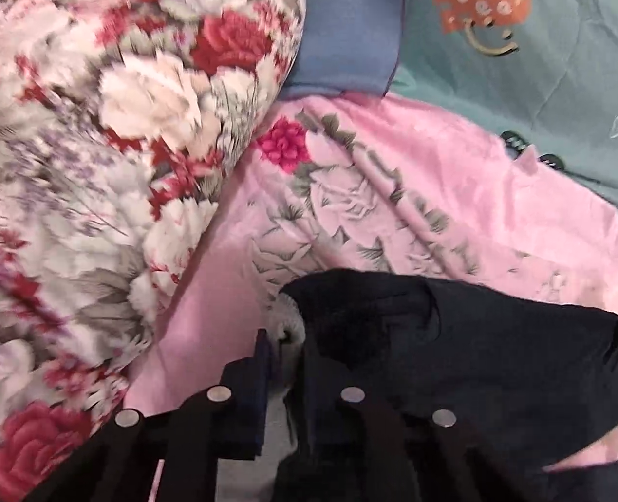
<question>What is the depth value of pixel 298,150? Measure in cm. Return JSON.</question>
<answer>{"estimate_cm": 26.9}</answer>
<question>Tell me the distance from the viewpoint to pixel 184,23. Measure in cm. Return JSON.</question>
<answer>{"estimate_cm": 14.4}</answer>
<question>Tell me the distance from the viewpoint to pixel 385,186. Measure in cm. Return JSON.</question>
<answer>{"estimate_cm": 25.0}</answer>
